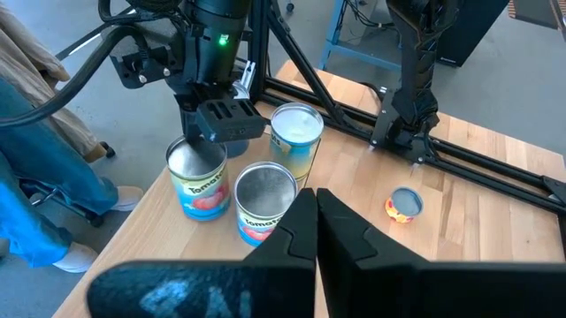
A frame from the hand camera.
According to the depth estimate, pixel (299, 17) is 244.0 cm from the camera.
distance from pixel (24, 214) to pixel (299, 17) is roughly 230.0 cm
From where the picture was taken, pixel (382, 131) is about 66.7 cm away.
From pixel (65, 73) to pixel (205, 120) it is 125.1 cm.
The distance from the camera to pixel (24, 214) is 86.3 cm.
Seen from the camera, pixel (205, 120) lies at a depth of 23.2 cm.
